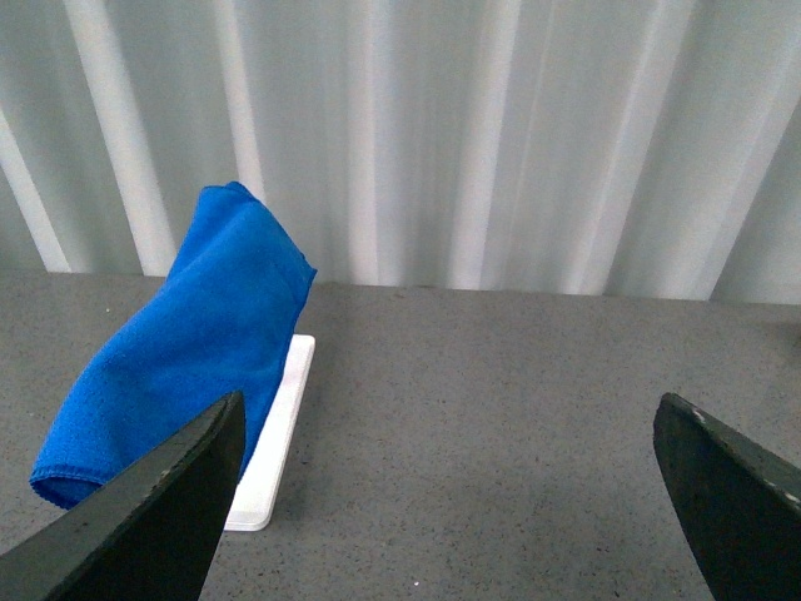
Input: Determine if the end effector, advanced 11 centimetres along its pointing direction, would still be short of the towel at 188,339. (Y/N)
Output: Y
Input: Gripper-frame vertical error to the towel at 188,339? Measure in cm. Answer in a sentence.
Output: In the gripper's own frame, the vertical correction needed to align with the towel at 188,339 is 10.6 centimetres down.
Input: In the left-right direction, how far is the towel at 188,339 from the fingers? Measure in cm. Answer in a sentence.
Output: Centering the tool tip on the towel at 188,339 calls for a sideways translation of 14.2 centimetres left.
